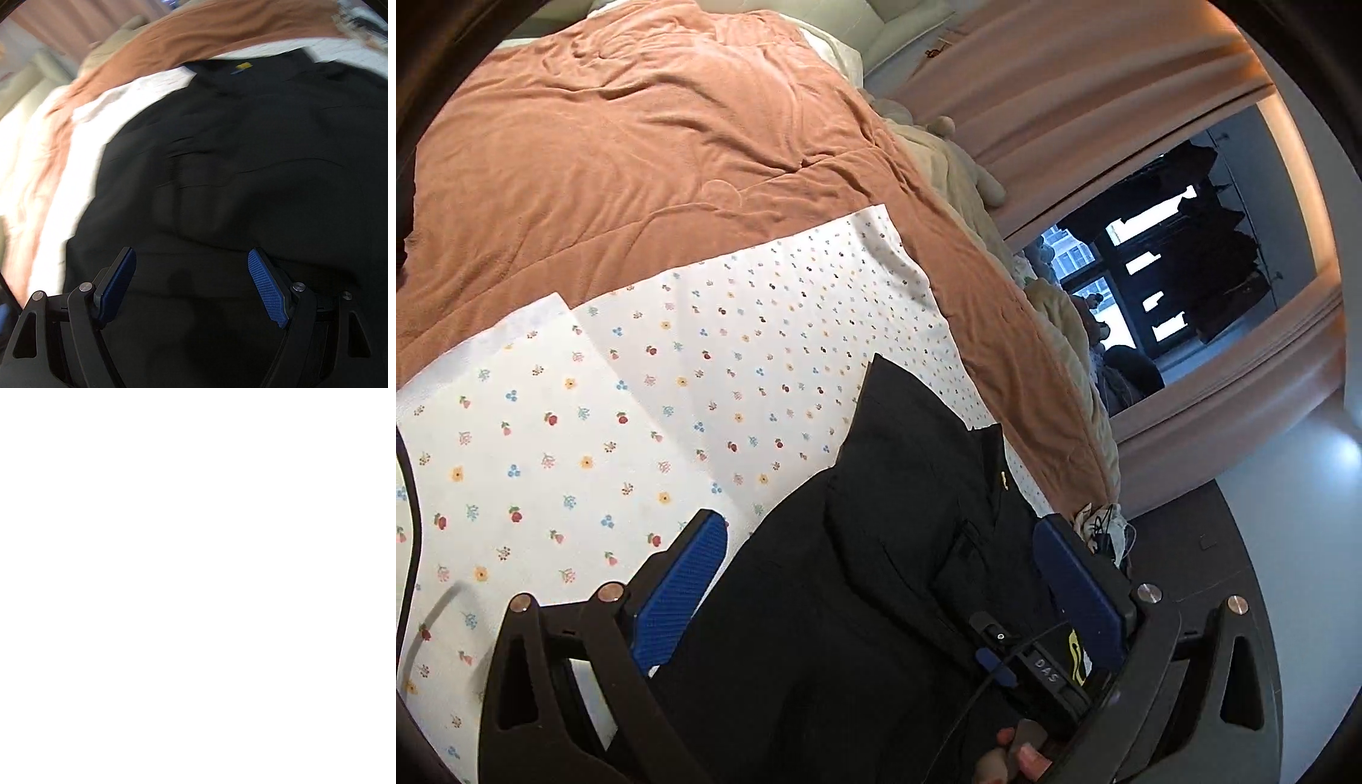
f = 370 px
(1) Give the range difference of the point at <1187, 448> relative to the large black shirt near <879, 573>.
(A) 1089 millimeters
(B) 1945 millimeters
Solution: A
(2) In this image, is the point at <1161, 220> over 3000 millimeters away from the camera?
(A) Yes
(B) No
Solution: B
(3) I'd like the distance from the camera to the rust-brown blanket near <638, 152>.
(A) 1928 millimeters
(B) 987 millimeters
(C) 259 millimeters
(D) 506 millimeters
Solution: C
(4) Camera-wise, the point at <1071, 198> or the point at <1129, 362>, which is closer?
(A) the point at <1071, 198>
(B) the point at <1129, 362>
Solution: A
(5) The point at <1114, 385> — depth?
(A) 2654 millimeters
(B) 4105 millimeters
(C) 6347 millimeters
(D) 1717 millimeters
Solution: D
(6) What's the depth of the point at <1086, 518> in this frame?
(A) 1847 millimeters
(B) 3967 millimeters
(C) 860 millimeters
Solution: C
